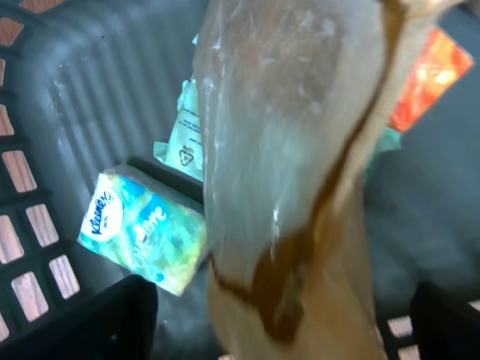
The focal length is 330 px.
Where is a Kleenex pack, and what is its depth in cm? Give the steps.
Location: (145, 230)
Opposite edges: (92, 198), (203, 256)
Size in the image = √((203 − 92)² + (256 − 198)²) = 125 px
Physical size ≈ 7.3 cm
Depth = focal length × physical size ÷ size in the image = 330 × 7.3 ÷ 125 = 19.3 cm
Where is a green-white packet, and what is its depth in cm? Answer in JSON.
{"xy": [189, 130], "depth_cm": 18.0}
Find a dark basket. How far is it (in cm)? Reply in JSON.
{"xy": [20, 180], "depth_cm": 19.2}
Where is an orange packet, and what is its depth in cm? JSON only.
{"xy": [428, 74], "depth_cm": 15.7}
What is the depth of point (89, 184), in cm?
21.3
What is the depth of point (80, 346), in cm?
6.4
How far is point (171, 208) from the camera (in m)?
0.18
